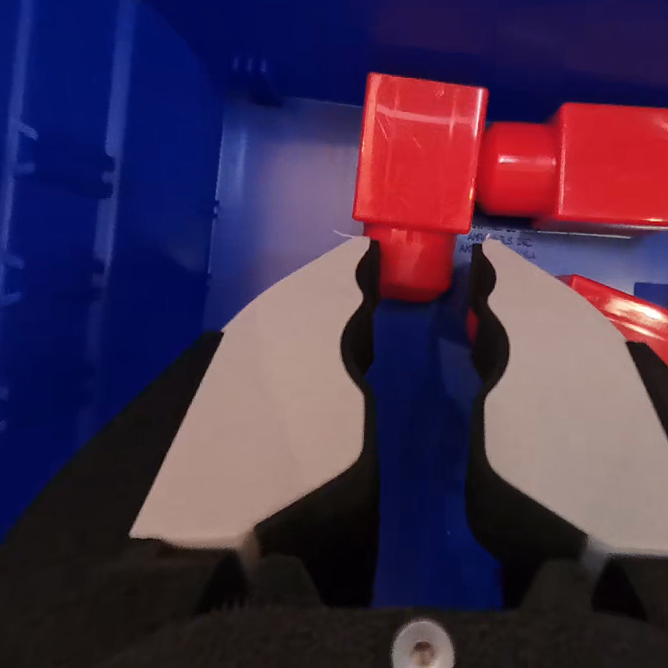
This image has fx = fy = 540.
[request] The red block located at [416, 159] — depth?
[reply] about 13.5 cm
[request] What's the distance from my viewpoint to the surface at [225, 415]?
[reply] about 8.3 cm
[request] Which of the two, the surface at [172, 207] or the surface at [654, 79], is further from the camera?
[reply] the surface at [172, 207]
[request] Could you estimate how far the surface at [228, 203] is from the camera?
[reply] about 17.4 cm
